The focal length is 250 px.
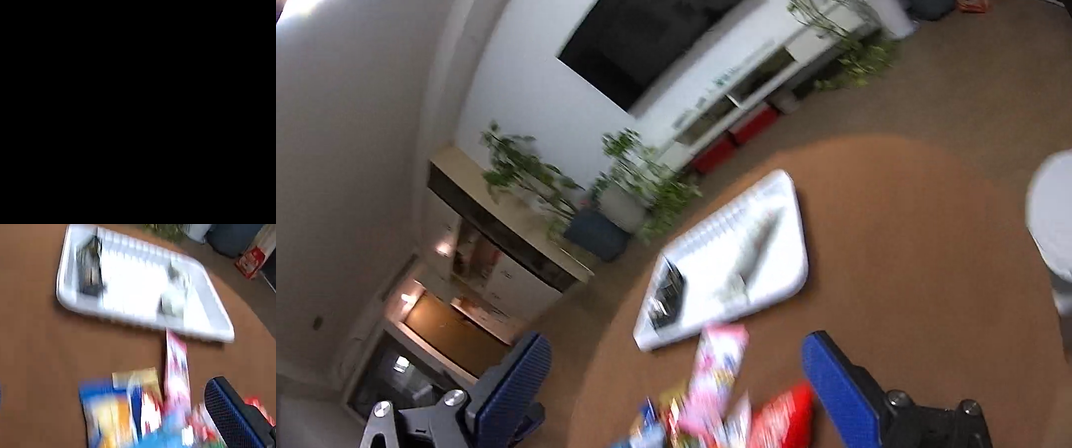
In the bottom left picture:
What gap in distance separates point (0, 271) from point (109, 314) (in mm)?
183

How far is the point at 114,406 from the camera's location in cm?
27.2

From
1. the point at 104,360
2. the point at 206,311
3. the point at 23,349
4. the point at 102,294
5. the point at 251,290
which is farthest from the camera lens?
the point at 251,290

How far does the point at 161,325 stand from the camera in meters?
0.37

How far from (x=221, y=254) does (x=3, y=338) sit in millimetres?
2357

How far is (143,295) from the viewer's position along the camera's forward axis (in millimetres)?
429

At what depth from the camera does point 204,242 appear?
2223 mm

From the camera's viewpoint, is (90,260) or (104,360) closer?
(104,360)

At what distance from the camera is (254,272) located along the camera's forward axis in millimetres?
2145

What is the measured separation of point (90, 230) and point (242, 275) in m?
2.08

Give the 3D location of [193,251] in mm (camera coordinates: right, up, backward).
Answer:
(479, 694, -1983)

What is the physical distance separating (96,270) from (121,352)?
0.422 ft

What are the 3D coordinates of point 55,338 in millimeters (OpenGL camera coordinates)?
(-104, -4, -304)

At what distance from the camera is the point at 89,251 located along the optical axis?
1.282 ft

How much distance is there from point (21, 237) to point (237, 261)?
2.27 metres

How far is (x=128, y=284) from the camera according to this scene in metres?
0.43

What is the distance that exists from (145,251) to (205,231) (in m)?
1.91

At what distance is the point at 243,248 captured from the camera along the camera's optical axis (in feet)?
7.17

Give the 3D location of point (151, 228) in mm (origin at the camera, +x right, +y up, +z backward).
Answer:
(123, 839, -1844)

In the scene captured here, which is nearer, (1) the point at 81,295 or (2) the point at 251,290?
(1) the point at 81,295

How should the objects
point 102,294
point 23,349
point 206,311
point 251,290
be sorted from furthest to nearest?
1. point 251,290
2. point 206,311
3. point 102,294
4. point 23,349

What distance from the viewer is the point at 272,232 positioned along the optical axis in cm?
216.4

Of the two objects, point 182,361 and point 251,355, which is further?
point 251,355
